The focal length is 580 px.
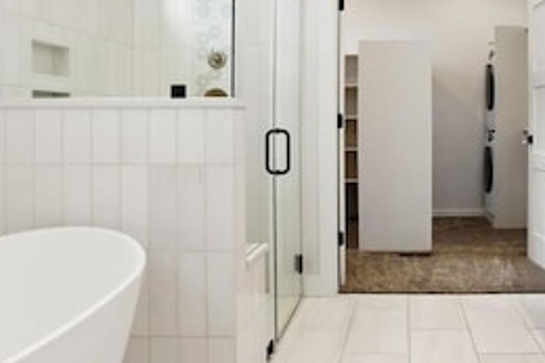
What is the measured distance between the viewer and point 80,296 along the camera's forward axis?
2.13m

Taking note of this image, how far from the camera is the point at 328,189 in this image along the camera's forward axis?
3.66m

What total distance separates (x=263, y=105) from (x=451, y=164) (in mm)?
3993

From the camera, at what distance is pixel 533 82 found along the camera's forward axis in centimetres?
404

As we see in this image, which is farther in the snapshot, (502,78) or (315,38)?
(502,78)

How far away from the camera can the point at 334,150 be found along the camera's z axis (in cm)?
365

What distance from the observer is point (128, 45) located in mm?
2796

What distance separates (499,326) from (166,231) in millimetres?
1804

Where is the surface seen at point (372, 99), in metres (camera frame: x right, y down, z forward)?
(0.86, -0.70, 4.83)

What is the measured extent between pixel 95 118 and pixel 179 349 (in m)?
0.89

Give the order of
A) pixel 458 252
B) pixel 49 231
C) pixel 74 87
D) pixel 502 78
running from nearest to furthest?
pixel 49 231
pixel 74 87
pixel 458 252
pixel 502 78

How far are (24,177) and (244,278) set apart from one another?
88 cm

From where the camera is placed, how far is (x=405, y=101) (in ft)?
15.6

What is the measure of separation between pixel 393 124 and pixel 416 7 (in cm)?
201

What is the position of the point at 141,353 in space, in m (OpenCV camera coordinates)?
(-0.44, 0.61, 2.34)

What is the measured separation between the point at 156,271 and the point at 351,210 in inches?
156

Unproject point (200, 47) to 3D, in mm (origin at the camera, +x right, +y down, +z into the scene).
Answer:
(-281, -570, 2515)

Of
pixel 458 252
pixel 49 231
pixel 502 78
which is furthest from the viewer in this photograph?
pixel 502 78

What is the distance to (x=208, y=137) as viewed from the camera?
2201 millimetres

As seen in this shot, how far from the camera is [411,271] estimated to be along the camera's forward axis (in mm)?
4128

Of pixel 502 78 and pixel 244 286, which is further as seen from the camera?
pixel 502 78

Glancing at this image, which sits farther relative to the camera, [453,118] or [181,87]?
[453,118]

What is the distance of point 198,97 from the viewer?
2311 mm
